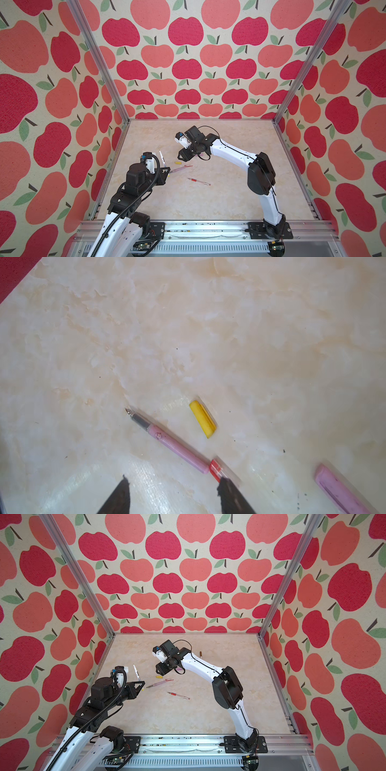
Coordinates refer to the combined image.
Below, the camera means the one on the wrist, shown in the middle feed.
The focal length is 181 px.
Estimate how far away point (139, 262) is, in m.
0.274
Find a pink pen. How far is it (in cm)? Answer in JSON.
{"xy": [173, 446], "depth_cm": 21.3}
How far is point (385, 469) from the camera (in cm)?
16.5
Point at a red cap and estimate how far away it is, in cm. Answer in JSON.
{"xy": [217, 469], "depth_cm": 19.9}
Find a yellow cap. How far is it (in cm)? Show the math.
Pixel: (202, 418)
Opposite edges: (193, 401), (212, 433)
Span in the image = √((212 - 193)² + (433 - 401)²) = 37 px
Actual span ≈ 4.0 cm
Distance = focal length × actual span / span in the image = 181 × 4.0 / 37 = 19.6 cm
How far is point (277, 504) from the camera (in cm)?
18.3
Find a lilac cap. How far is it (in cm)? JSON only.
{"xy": [348, 500], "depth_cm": 16.0}
